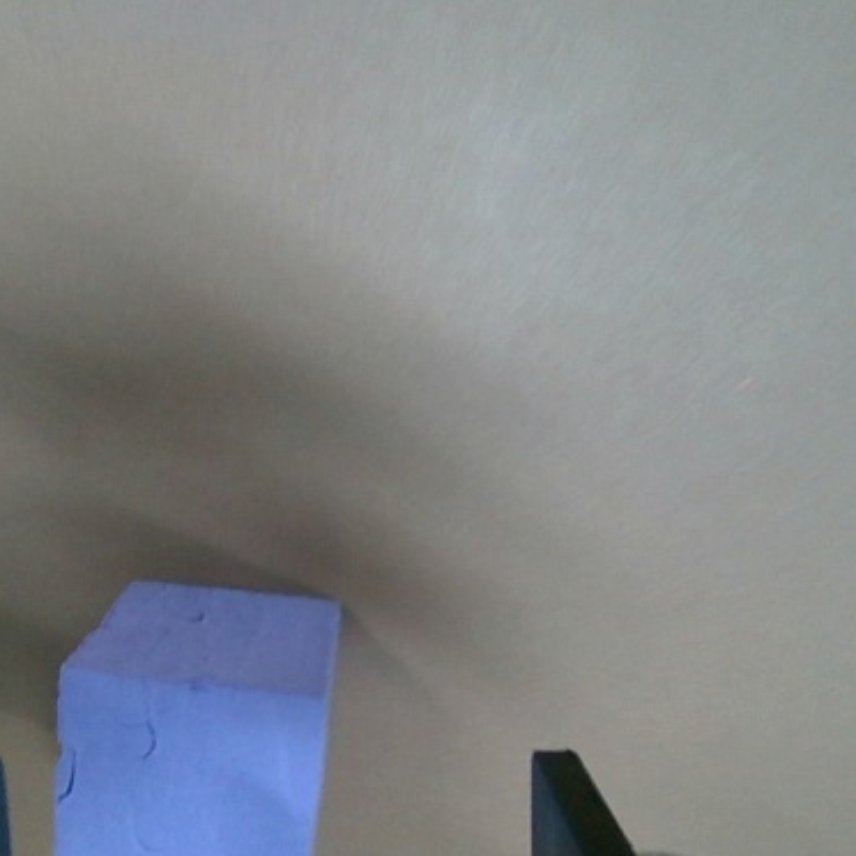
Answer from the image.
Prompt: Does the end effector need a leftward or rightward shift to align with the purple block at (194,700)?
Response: Hmm, left.

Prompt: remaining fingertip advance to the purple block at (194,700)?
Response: 3.0 centimeters more.

